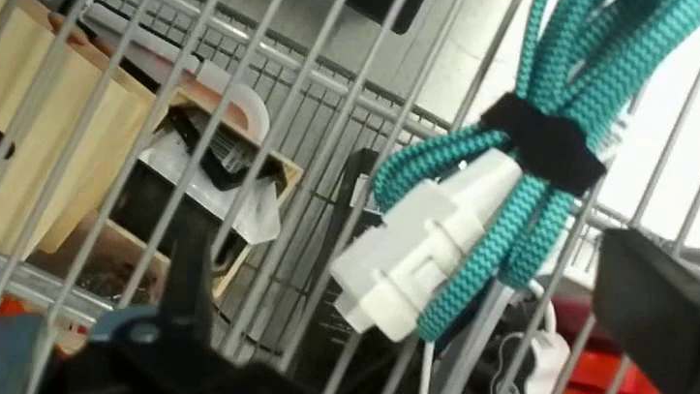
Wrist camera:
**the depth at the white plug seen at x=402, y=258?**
229 millimetres

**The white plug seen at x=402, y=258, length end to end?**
76 millimetres

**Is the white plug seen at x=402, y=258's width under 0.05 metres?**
Yes

